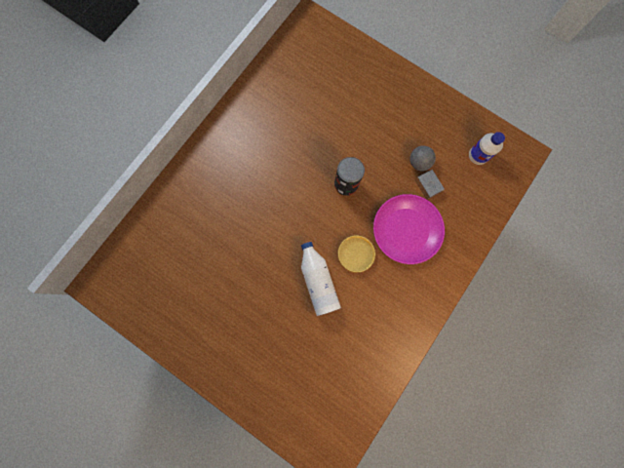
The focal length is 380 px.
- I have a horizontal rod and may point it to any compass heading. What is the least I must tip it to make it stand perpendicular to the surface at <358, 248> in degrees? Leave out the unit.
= 90
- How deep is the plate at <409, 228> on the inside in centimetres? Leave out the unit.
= 2.0
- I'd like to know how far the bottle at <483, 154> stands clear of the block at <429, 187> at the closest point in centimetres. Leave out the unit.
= 12.3
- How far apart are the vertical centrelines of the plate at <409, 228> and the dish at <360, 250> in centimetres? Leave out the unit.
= 15.4
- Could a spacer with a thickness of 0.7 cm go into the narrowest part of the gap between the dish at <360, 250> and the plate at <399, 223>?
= yes
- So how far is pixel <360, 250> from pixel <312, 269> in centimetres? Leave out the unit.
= 15.2
